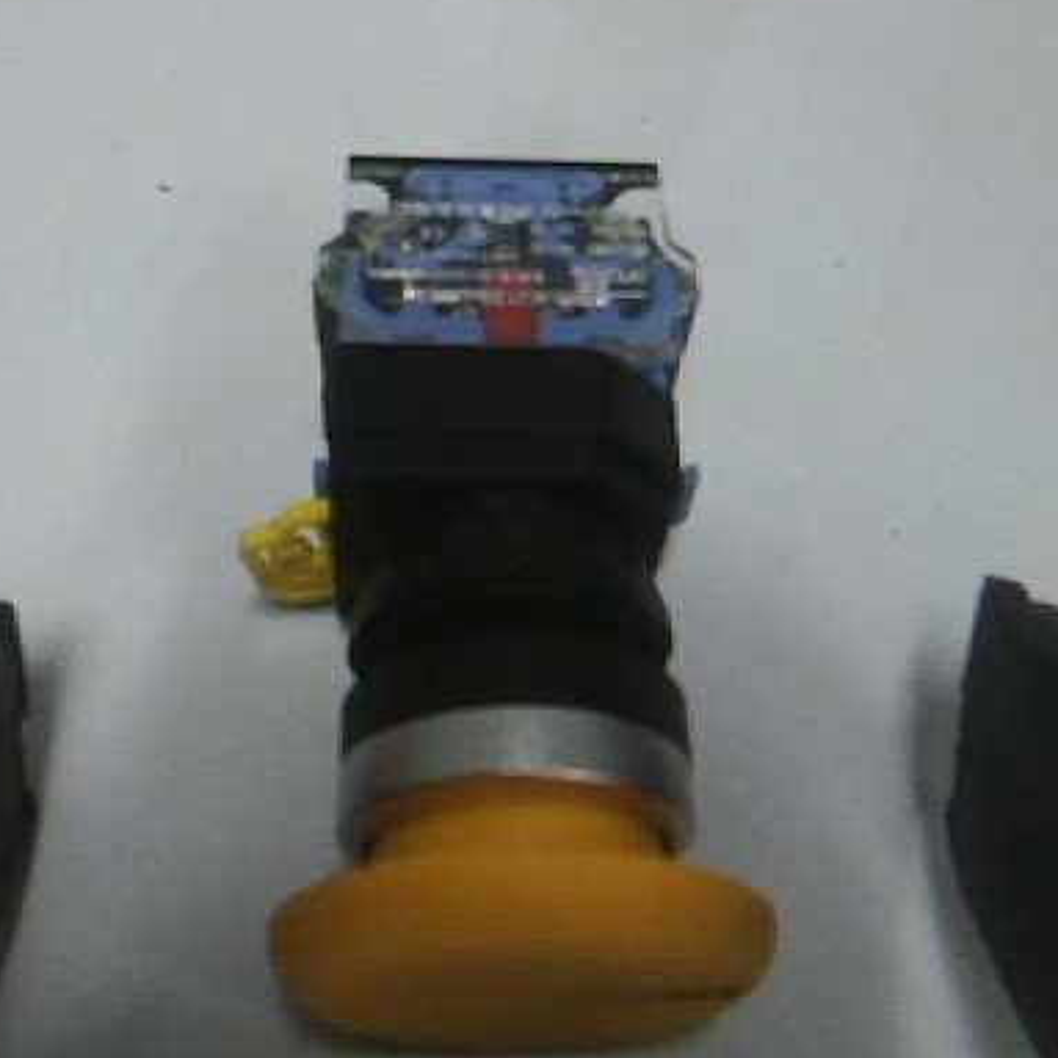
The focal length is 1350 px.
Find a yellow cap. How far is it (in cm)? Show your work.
Pixel: (520, 915)
Opposite edges: (277, 914), (774, 914)
Apparent span = 774 - 277 = 497 px
Real span ~ 3.6 cm
Depth = focal length * real span / apparent span = 1350 * 3.6 / 497 = 9.8 cm
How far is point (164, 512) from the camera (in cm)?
14.6
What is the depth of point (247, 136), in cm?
17.7
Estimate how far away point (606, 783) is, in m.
0.100
